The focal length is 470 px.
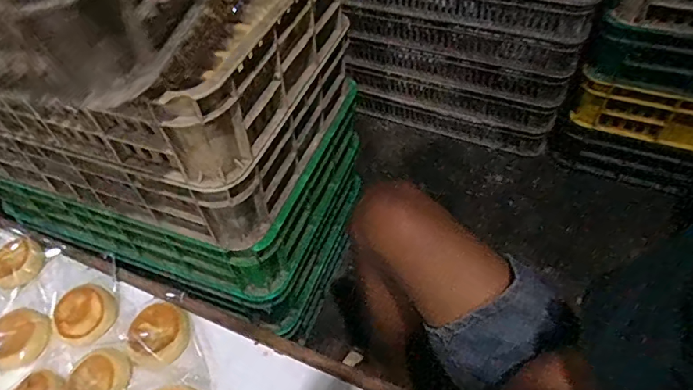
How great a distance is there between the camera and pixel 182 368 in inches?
27.37

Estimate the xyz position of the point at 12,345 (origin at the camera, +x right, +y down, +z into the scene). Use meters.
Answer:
(-0.523, 0.235, 0.722)

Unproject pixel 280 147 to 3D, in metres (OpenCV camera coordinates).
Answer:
(-0.089, -0.065, 0.637)

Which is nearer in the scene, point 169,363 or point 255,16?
point 255,16

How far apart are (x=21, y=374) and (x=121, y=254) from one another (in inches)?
8.87

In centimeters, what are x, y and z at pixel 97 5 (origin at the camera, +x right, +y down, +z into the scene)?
(-20.1, -15.2, 37.0)

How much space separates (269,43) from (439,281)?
33.7cm

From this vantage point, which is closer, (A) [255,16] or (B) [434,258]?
(B) [434,258]

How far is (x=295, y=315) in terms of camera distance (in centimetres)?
86.4

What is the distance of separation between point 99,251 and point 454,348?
2.085ft

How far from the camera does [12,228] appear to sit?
87.6cm

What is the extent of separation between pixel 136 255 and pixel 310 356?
340mm

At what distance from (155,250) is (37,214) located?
0.262 meters

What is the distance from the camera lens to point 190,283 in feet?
2.593

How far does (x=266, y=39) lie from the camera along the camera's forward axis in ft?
1.769

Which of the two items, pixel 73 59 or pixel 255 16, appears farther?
pixel 255 16

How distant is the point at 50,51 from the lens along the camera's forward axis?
0.374m

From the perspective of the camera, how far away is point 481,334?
52.3 centimetres

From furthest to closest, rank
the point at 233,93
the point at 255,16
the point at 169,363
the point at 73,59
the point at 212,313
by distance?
the point at 212,313
the point at 169,363
the point at 255,16
the point at 233,93
the point at 73,59

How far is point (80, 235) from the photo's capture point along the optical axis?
0.813m

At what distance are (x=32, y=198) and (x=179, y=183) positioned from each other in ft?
1.301

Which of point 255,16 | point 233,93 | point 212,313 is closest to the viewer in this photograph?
point 233,93

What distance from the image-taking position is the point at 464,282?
0.537 meters
